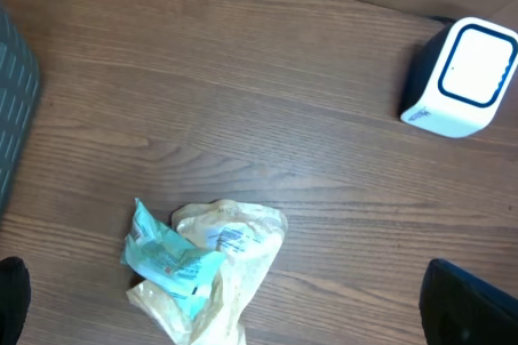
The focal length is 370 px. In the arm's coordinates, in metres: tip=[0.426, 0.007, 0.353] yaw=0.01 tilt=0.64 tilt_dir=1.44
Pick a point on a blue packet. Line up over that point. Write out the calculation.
Blue packet: pixel (166, 259)
Spot straight below the gripper: (188, 229)
Offset right in the picture ≈ -0.022 m
Offset up in the picture ≈ -0.030 m
Picture right, in the arm's axes = (cos(yaw), sin(yaw)) = (cos(0.01), sin(0.01)) = (1.000, 0.010)
Picture up, in the arm's axes = (-sin(yaw), cos(yaw)) = (-0.010, 1.000)
Move = offset right × picture right + offset up × picture up = -0.022 × (1.000, 0.010) + (-0.030) × (-0.010, 1.000) = (-0.022, -0.030) m
Goal = tip + move = (0.426, 0.007) + (-0.022, -0.030) = (0.404, -0.023) m
Distance to move = √((-0.022)² + (-0.030)²) = 0.037 m
Lined up to begin with (within 0.02 m)? 0.037 ≥ 0.02, so no
